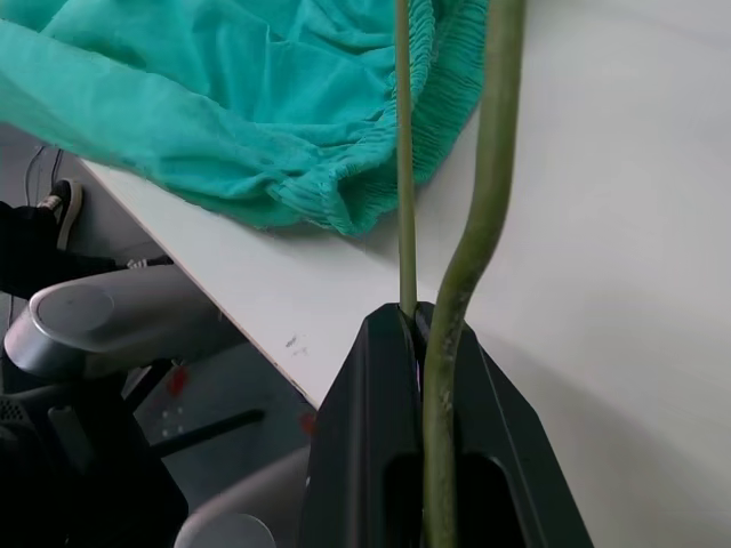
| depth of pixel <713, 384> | 12.8cm. |
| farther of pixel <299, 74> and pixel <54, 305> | Pixel <54, 305>. |
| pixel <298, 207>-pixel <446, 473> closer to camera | Pixel <446, 473>. |
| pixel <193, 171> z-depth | 18.2cm. |
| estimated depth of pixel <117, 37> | 21.1cm. |
